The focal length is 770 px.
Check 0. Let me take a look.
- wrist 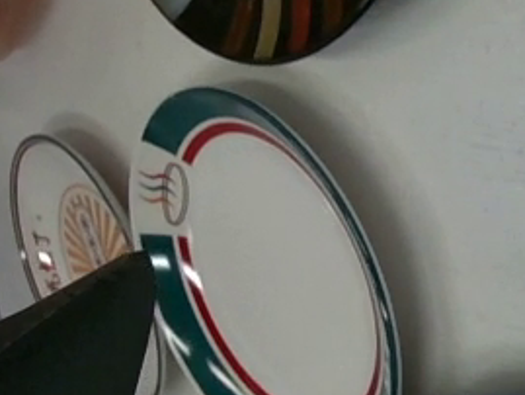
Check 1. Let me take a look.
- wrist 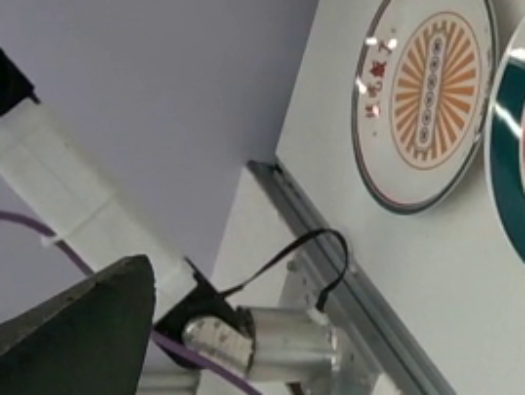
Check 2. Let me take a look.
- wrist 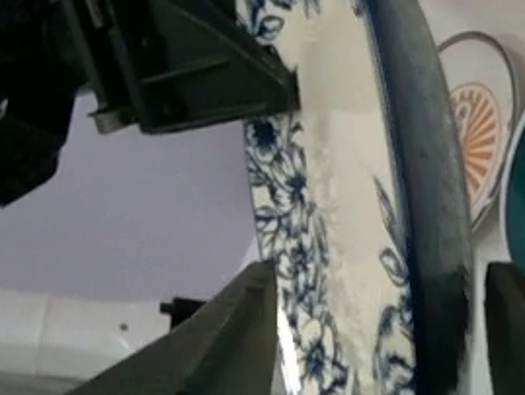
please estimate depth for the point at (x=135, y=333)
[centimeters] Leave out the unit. 64.5
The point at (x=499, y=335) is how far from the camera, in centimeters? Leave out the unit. 11.6
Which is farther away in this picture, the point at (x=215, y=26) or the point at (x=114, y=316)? point at (x=114, y=316)
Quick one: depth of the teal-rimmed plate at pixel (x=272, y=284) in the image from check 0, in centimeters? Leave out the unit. 39.2
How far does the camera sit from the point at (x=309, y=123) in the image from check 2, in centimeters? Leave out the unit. 27.9
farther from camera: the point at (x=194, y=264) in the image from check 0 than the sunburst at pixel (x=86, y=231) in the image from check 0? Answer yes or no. No.
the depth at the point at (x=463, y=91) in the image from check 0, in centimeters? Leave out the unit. 25.8
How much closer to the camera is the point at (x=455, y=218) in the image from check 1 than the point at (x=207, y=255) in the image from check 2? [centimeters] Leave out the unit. 45.3
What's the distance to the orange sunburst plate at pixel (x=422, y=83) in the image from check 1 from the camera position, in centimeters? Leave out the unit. 59.6
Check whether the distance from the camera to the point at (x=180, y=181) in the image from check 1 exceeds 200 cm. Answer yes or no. No.
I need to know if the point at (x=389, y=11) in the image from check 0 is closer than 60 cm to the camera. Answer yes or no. Yes.
